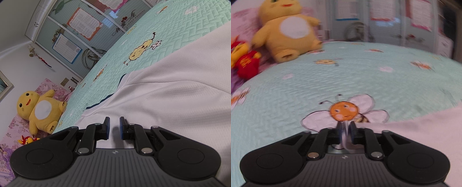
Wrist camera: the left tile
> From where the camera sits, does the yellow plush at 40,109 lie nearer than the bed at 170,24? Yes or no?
no
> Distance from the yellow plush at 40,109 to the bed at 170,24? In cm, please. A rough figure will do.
120 cm
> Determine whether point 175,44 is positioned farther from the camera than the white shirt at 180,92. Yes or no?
yes
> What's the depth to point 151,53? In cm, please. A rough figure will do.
21 cm
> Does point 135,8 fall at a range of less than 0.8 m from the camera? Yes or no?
no
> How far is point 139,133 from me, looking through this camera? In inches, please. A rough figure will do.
3 in
